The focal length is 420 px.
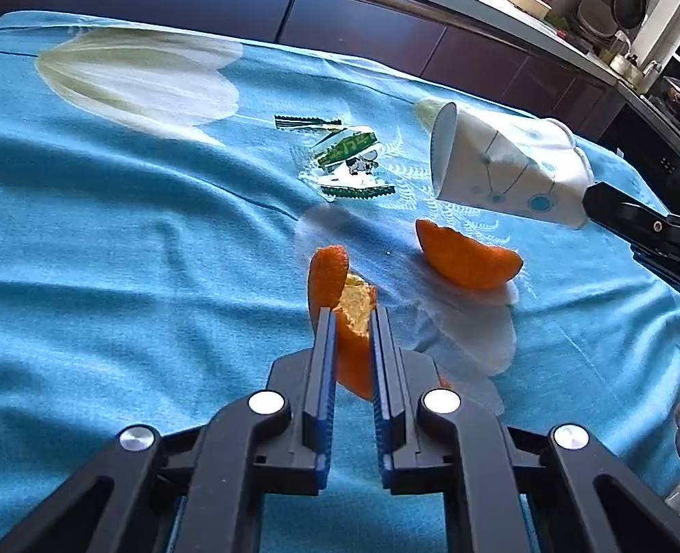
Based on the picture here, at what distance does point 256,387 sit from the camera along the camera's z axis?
158mm

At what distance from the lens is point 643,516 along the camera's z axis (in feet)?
0.16

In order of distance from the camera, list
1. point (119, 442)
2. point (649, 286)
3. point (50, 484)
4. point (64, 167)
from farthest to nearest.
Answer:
point (649, 286)
point (64, 167)
point (50, 484)
point (119, 442)

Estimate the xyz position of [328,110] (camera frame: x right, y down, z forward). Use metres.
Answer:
(-0.009, -0.126, 0.306)

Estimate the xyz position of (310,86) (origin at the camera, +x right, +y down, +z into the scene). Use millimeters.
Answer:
(-24, -150, 310)

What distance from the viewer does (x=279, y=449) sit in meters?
0.07

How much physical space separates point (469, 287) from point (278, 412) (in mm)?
191

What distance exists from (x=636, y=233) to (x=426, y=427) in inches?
6.06

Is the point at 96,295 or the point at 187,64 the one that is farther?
the point at 187,64

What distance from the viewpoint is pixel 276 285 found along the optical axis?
0.19 metres

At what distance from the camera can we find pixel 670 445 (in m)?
0.23

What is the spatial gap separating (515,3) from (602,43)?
721mm

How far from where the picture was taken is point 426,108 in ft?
1.18

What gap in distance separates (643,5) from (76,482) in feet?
7.65

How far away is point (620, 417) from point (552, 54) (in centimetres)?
104.7

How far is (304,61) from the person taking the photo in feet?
1.04

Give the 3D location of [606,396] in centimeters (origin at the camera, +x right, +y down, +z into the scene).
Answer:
(17.7, 8.8, 23.6)

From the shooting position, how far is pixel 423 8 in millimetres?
624

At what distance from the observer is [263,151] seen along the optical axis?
24.8cm

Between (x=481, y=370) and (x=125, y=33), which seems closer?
(x=481, y=370)

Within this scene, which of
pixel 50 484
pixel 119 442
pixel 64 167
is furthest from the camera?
pixel 64 167

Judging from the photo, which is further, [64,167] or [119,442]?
[64,167]

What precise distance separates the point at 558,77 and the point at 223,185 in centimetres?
119.5
